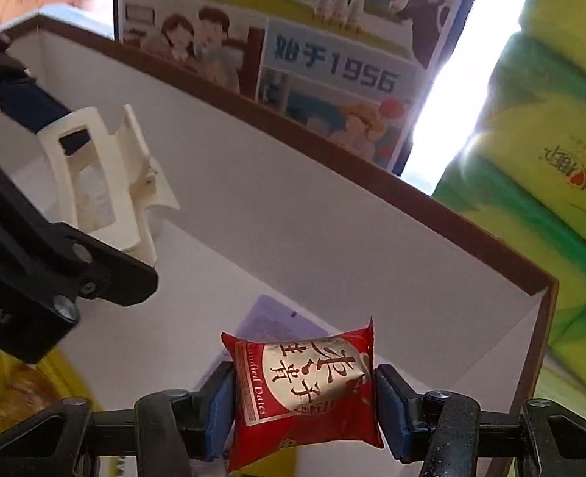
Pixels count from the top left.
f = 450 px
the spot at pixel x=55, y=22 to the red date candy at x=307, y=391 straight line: 10.7 in
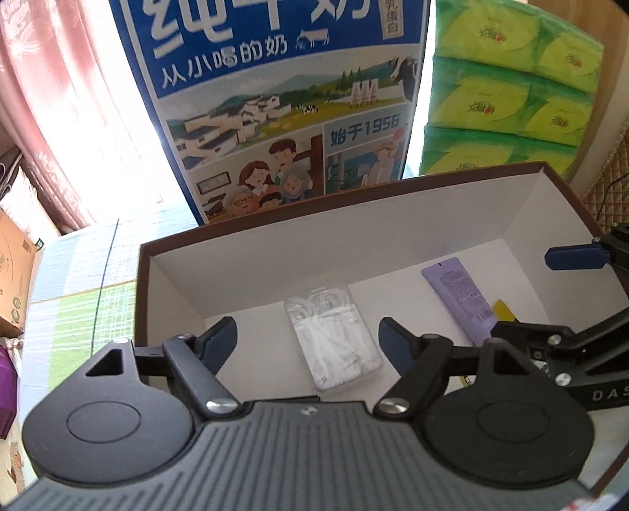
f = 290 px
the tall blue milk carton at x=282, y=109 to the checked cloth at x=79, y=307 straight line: 12.4 in
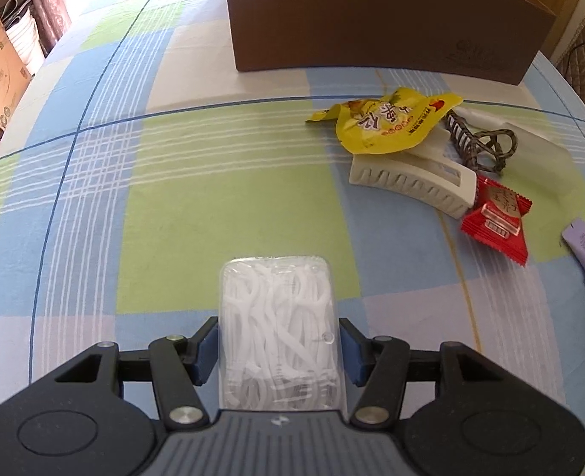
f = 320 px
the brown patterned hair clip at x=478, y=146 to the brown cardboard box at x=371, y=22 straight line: 5.4 in
